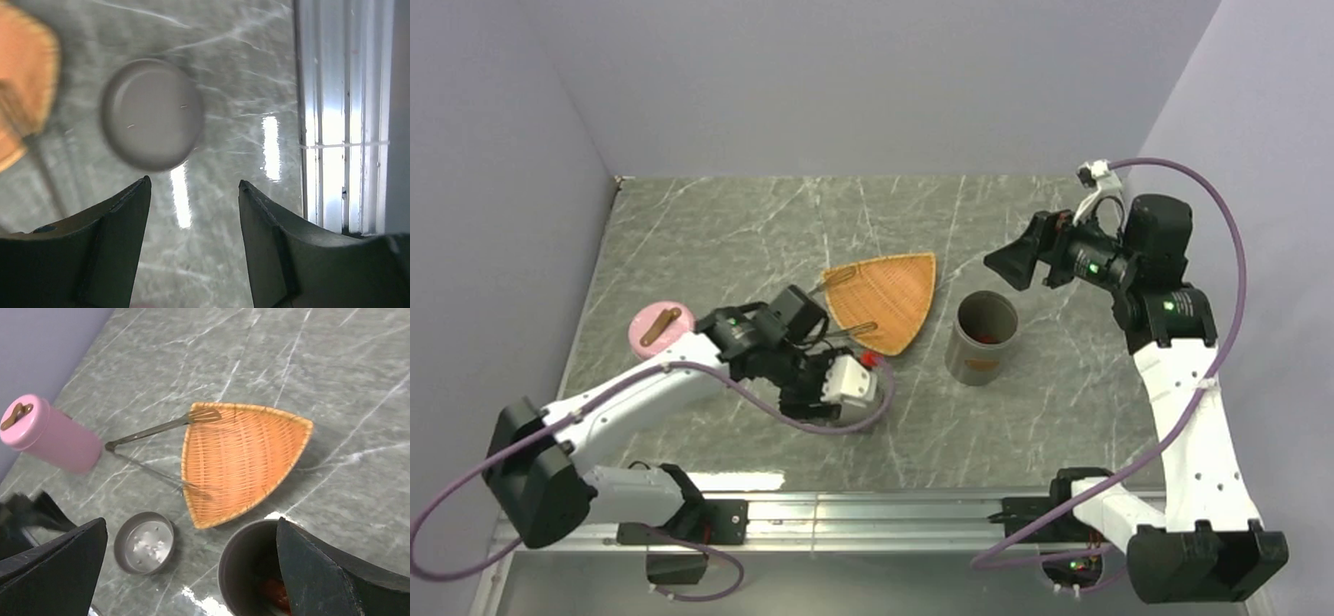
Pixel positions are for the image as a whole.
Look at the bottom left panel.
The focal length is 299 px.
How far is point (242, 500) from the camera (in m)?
0.46
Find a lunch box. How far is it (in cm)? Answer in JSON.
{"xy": [235, 570], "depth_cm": 33.9}
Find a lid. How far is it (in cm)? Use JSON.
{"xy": [146, 542], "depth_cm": 53.1}
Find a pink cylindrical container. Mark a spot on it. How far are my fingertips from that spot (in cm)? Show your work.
Where the fingertips would meet: at (189, 525), depth ≈ 14.9 cm
Pink cylindrical container: at (51, 433), depth ≈ 55.3 cm
Forward = object depth − fingertip depth = 55.3 − 14.9 = 40.4 cm
Right of the fingertips ≈ -27.3 cm
Down from the fingertips ≈ -12.1 cm
Straight-line distance = √(forward² + right² + down²) = √(40.4² + (-27.3)² + (-12.1)²) = 50.2 cm
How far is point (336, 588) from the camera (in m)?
0.08
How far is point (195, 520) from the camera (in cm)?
46.2
